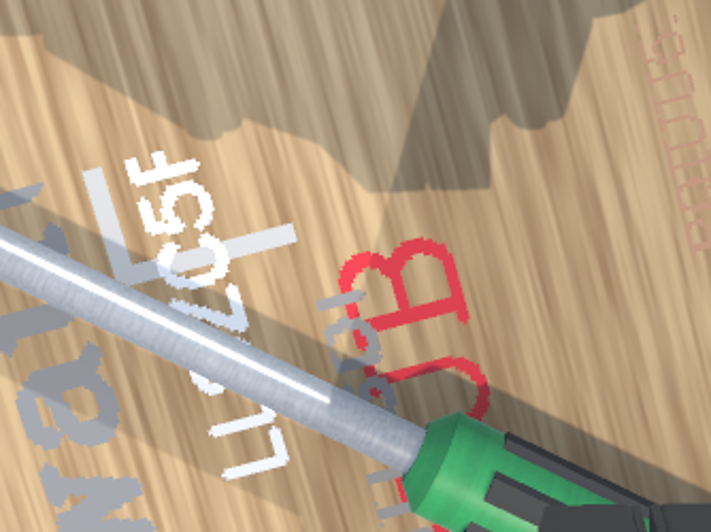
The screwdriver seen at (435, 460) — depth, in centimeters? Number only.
15.6
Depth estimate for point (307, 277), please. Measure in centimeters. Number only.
16.7
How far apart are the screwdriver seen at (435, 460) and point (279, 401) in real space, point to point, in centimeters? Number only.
2.2
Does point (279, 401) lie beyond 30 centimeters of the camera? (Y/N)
N
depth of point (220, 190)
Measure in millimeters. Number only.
165
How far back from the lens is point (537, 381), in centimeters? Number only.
16.7
